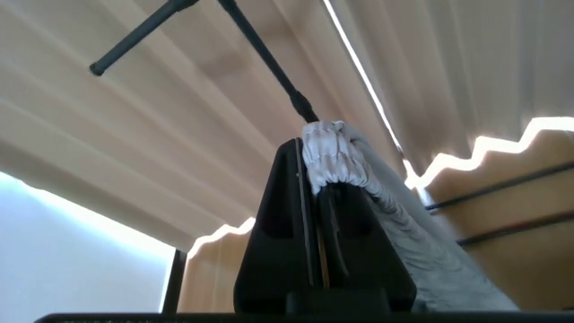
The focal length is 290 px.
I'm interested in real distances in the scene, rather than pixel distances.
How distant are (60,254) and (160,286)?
548 millimetres

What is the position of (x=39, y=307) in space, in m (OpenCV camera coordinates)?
(-0.975, 0.592, 1.178)

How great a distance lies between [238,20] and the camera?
0.481m

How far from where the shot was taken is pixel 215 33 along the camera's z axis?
78.0 cm

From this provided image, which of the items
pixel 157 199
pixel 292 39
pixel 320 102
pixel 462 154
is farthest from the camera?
pixel 157 199

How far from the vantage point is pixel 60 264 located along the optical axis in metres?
1.278

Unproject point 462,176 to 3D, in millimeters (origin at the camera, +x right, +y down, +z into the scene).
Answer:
(730, 69, 1208)

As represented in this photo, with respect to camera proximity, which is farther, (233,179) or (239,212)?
(239,212)

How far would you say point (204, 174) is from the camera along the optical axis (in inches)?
49.83

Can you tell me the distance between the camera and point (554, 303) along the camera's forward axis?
0.869 metres

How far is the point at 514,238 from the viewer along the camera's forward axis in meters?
1.002

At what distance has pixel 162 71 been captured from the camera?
876 mm

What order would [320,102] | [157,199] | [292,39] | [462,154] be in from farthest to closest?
[157,199] → [462,154] → [320,102] → [292,39]

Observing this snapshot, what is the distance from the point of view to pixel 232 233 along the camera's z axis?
68.91 inches

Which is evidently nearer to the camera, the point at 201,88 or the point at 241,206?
the point at 201,88

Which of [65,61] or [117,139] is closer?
[65,61]

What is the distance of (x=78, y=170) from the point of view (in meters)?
1.238

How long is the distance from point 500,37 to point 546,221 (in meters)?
0.634

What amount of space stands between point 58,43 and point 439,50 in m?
1.041

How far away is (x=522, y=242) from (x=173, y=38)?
4.117ft

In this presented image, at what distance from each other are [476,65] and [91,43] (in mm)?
1100

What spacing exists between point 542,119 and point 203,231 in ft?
5.473

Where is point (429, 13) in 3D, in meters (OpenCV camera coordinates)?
(0.365, -0.367, 0.744)
